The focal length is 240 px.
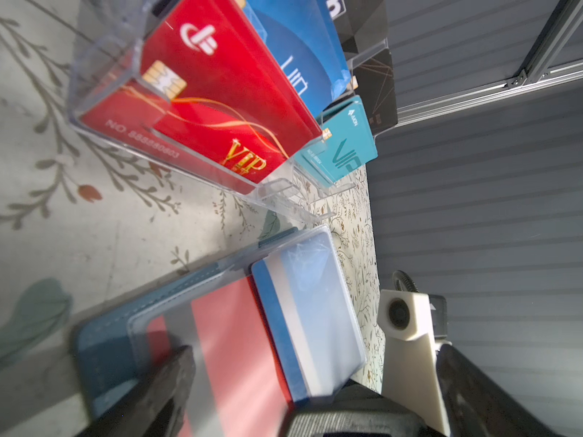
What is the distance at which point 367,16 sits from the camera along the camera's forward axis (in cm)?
13.3

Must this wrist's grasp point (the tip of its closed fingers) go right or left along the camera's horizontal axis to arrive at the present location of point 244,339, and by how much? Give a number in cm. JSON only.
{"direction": "left", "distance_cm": 3.1}

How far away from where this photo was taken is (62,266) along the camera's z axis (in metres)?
0.079

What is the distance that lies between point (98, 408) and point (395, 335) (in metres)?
0.167

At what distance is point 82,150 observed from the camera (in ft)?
0.285

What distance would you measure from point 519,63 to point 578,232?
411 mm

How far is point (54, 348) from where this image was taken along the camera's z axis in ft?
0.245

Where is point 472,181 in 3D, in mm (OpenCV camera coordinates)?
(503, -96, 638)

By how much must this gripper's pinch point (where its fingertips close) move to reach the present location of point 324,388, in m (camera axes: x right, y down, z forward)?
(0.012, 0.041, 0.047)

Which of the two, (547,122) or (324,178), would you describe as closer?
(324,178)

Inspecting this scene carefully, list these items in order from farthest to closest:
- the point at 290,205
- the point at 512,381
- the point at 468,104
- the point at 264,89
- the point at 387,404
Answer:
1. the point at 468,104
2. the point at 512,381
3. the point at 290,205
4. the point at 387,404
5. the point at 264,89

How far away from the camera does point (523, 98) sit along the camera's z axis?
1.981ft

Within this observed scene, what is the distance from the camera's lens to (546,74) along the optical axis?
22.53 inches

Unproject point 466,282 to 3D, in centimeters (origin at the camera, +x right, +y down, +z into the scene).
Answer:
(47.1, 16.1, 61.5)

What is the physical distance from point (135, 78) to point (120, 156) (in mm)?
33

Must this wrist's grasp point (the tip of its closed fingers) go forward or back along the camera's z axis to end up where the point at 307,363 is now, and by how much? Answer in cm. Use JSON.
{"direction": "forward", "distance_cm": 4.5}

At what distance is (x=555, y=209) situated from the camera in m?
0.547

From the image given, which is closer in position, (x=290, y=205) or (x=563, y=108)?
(x=290, y=205)

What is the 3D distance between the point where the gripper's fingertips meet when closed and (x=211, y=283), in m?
0.057

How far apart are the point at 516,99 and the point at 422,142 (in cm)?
25.0

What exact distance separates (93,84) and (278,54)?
7.1cm

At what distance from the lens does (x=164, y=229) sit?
0.359ft

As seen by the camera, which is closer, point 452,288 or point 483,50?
point 483,50

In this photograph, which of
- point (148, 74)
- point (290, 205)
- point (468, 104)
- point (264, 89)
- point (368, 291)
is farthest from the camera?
point (468, 104)

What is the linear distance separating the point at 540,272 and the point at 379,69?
0.701 m

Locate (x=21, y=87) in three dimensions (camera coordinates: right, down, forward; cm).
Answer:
(-7.5, -3.4, 7.6)

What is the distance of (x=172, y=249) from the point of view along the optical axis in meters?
0.111
